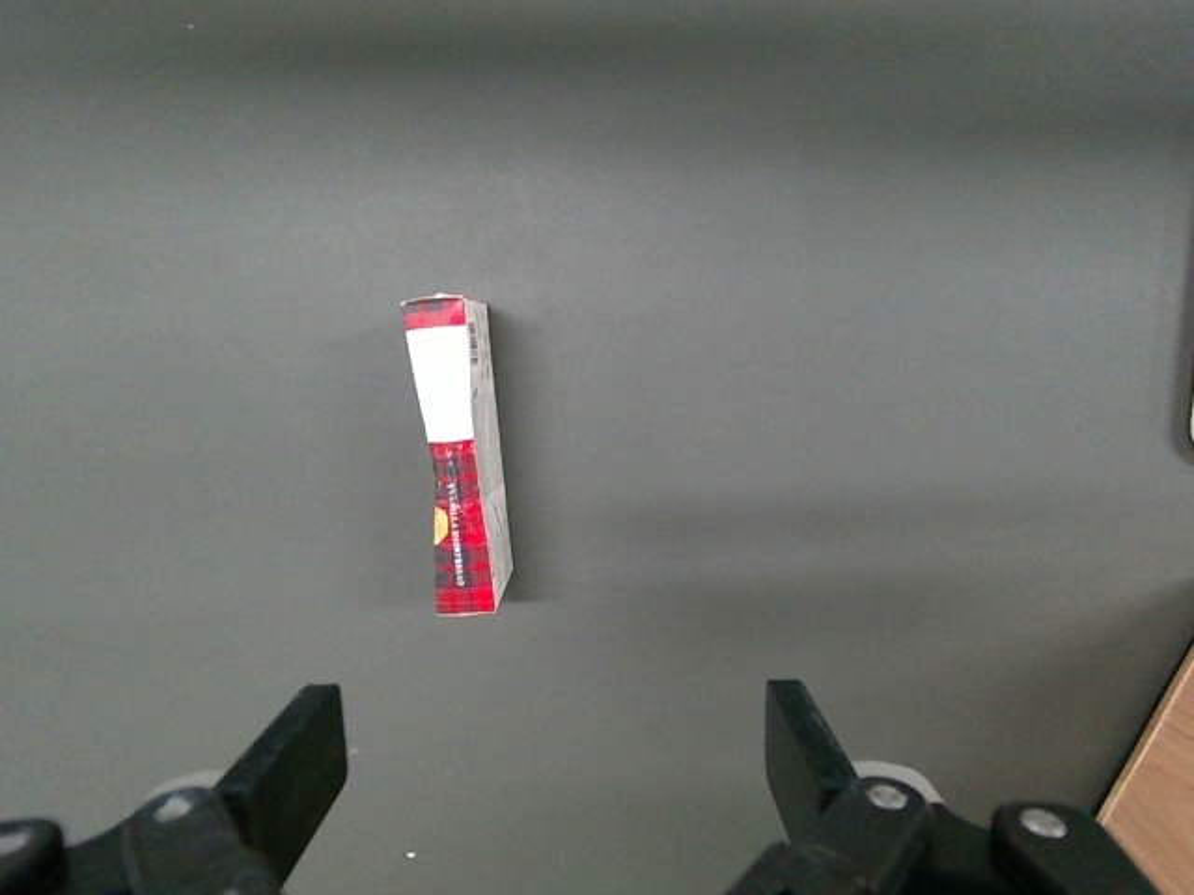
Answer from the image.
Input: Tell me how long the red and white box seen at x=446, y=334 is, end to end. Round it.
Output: 0.22m
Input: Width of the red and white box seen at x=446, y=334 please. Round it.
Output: 0.05m
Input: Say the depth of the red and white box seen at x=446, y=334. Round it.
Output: 0.44m
